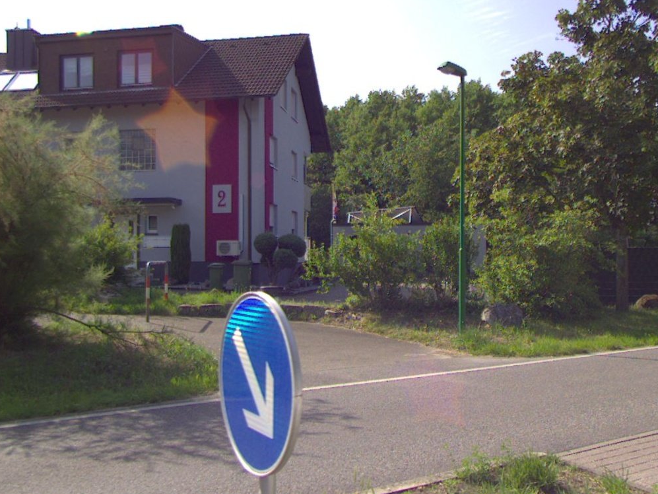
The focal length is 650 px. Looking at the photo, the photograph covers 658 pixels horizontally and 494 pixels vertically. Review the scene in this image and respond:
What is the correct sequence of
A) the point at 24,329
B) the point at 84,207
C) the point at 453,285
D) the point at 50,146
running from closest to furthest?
the point at 50,146, the point at 24,329, the point at 84,207, the point at 453,285

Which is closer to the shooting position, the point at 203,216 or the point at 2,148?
the point at 2,148

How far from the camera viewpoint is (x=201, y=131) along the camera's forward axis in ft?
79.5

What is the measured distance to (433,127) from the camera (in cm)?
5443

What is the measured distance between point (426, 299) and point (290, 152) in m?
17.4

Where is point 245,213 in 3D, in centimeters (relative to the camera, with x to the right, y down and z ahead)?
(-311, -118, 2396)

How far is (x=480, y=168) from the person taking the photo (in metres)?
18.4

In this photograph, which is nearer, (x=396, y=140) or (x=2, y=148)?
(x=2, y=148)

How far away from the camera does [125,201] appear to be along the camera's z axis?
8.91 meters

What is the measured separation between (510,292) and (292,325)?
5142mm

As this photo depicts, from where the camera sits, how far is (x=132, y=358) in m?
8.37

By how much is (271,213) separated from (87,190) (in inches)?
703

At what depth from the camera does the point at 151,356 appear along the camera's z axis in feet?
28.1

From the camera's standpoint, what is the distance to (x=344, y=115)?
65855mm

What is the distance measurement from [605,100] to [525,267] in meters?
5.14

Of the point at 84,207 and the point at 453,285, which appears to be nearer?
the point at 84,207

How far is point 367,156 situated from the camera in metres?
55.7

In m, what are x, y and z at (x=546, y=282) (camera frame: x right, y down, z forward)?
(4.66, 0.74, 13.90)

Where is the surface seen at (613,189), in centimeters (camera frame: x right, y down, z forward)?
(725, -140, 1658)

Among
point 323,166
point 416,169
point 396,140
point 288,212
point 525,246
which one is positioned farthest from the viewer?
point 323,166

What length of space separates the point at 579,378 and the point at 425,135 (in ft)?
147

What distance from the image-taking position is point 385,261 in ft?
46.2

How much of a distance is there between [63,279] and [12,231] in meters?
1.19
